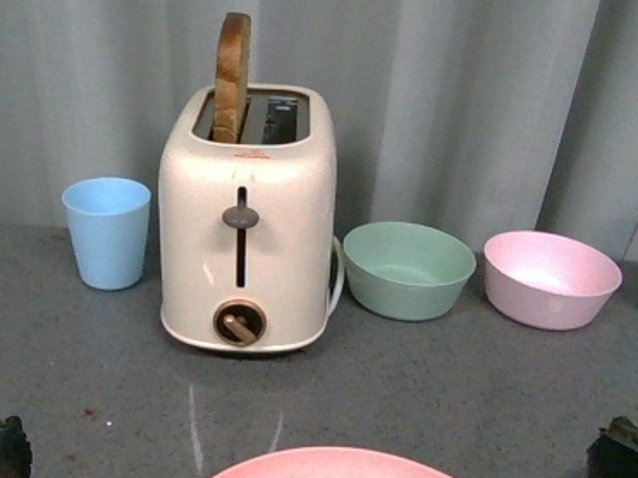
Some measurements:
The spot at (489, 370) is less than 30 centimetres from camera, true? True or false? False.
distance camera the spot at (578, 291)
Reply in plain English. 67.9 centimetres.
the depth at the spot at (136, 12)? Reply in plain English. Approximately 65.1 centimetres.
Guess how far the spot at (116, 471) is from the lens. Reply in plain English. Its depth is about 42.7 centimetres.
